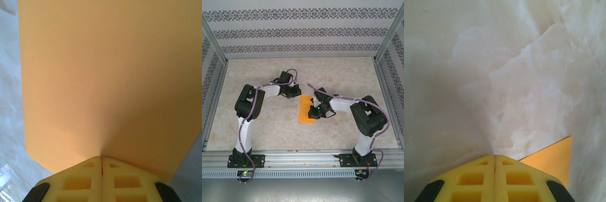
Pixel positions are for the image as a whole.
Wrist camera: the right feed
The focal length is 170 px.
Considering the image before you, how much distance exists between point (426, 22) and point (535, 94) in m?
0.079

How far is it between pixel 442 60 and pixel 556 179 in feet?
0.221

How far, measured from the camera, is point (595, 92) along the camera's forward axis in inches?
7.45

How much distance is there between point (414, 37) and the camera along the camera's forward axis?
0.196 feet

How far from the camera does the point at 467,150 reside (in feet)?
0.270

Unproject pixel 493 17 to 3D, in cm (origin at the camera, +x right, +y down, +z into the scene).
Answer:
(-0.6, -4.2, 8.3)

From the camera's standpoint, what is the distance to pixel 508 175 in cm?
7.1

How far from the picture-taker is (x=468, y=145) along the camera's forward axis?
82 millimetres

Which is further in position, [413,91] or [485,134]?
[485,134]

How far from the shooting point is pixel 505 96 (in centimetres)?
9.6

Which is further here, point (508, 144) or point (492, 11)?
point (508, 144)

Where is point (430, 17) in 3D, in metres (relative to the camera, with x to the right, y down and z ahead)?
(-0.029, -0.033, 0.063)

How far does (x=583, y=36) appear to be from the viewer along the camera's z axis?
6.05 inches

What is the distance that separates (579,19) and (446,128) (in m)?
0.140

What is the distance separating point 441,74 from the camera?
0.225 feet

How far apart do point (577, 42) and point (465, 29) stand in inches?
4.34

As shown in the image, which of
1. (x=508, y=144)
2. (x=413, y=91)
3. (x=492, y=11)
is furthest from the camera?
(x=508, y=144)

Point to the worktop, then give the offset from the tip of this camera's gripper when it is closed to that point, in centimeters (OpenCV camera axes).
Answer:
(446, 84), offset (-2.0, -4.2, -2.3)
